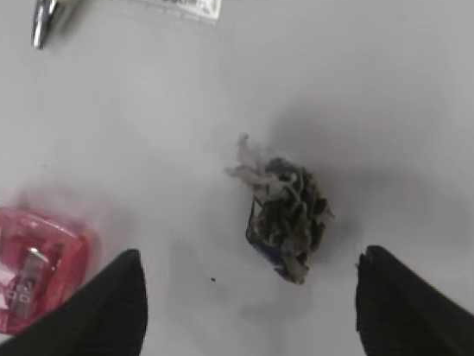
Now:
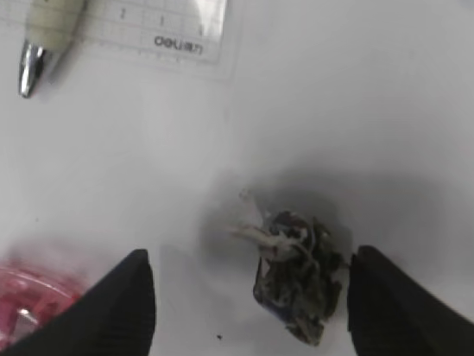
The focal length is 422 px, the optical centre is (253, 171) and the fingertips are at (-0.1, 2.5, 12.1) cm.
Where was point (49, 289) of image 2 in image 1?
[57, 230]
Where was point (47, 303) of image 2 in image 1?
[55, 243]
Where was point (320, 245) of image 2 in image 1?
[308, 189]
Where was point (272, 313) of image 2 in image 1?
[262, 254]
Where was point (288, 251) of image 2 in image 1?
[279, 191]
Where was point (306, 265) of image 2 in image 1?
[295, 205]
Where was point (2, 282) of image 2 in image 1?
[11, 222]
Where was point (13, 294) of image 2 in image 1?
[22, 234]
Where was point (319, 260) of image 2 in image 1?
[306, 202]
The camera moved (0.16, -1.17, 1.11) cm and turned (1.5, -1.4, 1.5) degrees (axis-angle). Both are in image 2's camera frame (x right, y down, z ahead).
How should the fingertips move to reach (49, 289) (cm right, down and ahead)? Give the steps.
Same point in image 1: (57, 230)
Lens distortion: small
With the camera's turn undone = (57, 230) rotated by (-1.5, 1.4, -1.5) degrees = (70, 246)
Disparity in y = 246 - 289 = -43 px
Pixels from centre = 246 - 171 = 75 px
Depth = (focal length * move down - pixels from centre * move ahead) / disparity = (422 * (-1.17) - 75 * 1.11) / (-43) = (-493.74 - 83.25) / (-43) = -576.99 / (-43) = 13.4 cm
Right of the camera = (x - centre x) * depth / focal length = (49 - 253) * 13.4 / 422 = -6.5 cm
Down from the camera = (y - centre y) * depth / focal length = (289 - 171) * 13.4 / 422 = 3.7 cm
From the fingertips = (right, down, depth) - fingertips = (-6.5, 3.7, 13.4) - (-0.1, 2.5, 12.1) = (-6.4, 1.2, 1.3) cm
Is that point where the fingertips would close? no
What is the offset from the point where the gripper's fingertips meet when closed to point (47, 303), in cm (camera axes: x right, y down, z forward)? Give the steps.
Same point in image 1: (55, 243)
Lens distortion: small
With the camera's turn undone = (55, 243) rotated by (-1.5, 1.4, -1.5) degrees = (69, 259)
Disparity in y = 259 - 303 = -44 px
Pixels from centre = 259 - 171 = 88 px
Depth = (focal length * move down - pixels from centre * move ahead) / disparity = (422 * (-1.17) - 88 * 1.11) / (-44) = (-493.74 - 97.68) / (-44) = -591.42 / (-44) = 13.4 cm
Right of the camera = (x - centre x) * depth / focal length = (47 - 253) * 13.4 / 422 = -6.5 cm
Down from the camera = (y - centre y) * depth / focal length = (303 - 171) * 13.4 / 422 = 4.2 cm
From the fingertips = (right, down, depth) - fingertips = (-6.5, 4.2, 13.4) - (-0.1, 2.5, 12.1) = (-6.4, 1.7, 1.3) cm
Is that point where the fingertips would close? no
